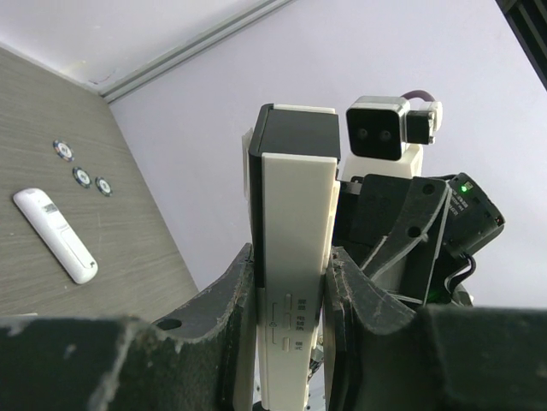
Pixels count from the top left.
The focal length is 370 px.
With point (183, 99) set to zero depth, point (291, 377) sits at -76.8 cm.
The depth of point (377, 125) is 26.1 cm.
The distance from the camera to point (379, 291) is 9.2 cm.
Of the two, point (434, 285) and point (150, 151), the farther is point (150, 151).
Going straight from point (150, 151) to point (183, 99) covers 14.8 cm.
